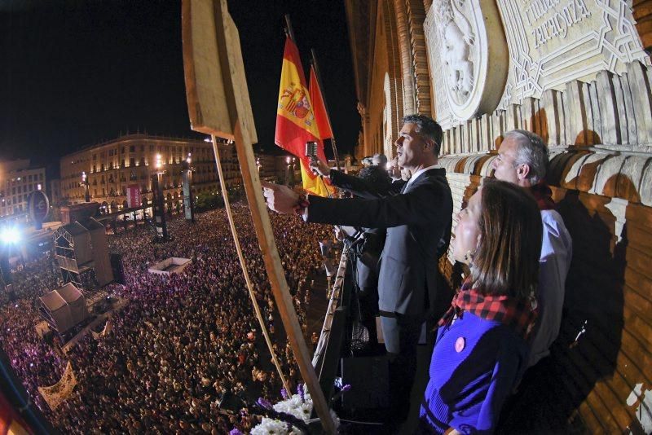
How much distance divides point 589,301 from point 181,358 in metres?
6.69

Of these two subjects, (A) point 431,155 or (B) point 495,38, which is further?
(B) point 495,38

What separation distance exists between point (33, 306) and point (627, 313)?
1476cm

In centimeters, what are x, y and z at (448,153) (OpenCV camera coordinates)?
(228, -119, 559)

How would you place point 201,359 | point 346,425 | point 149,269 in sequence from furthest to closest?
point 149,269 > point 201,359 > point 346,425

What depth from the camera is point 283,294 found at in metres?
1.10

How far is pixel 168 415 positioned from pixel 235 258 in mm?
7779

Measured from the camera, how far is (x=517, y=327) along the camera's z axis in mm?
1227

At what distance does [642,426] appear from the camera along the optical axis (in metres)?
1.22

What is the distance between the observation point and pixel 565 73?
8.26ft

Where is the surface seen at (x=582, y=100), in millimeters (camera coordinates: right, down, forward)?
(1764, -805, 2066)

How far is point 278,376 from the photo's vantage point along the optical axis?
547 cm

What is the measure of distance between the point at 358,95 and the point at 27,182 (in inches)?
2012

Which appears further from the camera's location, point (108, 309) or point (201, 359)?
point (108, 309)

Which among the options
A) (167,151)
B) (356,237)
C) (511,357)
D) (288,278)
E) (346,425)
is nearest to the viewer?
(511,357)

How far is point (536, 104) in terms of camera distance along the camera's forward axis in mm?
2730

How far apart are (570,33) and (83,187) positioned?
2521 inches

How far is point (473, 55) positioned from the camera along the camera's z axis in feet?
13.9

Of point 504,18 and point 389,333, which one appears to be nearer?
point 389,333

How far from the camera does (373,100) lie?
20.1m

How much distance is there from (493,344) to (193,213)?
87.9 feet

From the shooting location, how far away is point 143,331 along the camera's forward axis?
745 cm

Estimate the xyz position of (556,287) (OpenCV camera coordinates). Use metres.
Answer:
(1.18, 0.36, 1.54)
